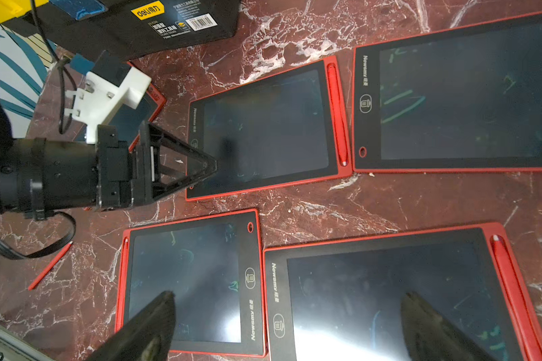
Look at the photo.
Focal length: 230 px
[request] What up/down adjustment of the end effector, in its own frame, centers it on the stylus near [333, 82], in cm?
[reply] up: 6
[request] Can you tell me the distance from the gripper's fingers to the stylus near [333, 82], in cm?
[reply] 24
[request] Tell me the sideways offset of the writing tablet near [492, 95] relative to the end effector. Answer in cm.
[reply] right: 19
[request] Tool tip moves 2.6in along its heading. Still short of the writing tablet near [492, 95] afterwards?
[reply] Yes.
